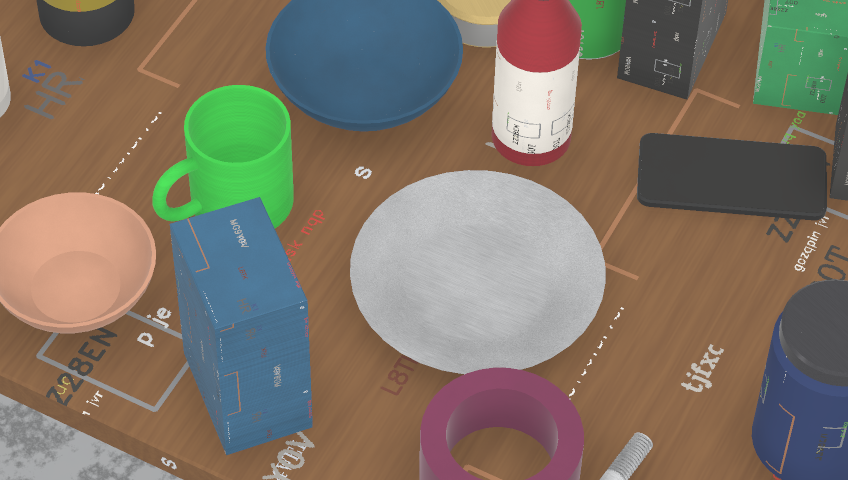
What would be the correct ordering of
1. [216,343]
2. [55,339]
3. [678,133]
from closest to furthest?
1. [216,343]
2. [55,339]
3. [678,133]

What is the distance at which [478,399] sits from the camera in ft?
5.496

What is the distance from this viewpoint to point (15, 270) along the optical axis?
177.0 centimetres

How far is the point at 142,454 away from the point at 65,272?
15.7cm

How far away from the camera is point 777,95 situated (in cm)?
188.1

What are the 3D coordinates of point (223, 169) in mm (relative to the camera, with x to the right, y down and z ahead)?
(-143, -50, 1744)

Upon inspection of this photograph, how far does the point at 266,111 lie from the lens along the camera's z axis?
1797mm

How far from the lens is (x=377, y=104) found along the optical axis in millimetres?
1883

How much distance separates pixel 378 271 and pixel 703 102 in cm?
30.6

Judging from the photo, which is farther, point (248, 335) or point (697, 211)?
point (697, 211)

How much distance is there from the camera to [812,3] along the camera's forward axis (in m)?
1.837

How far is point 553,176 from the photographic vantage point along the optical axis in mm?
1847

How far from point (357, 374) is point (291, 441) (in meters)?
0.073

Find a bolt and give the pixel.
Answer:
(629, 458)

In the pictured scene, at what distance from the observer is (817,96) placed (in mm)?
1874

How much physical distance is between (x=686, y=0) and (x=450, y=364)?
1.090 feet

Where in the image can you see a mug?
(233,139)

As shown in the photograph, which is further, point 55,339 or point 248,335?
point 55,339

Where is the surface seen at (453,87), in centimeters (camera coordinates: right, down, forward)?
(2.3, -11.9, 190.0)
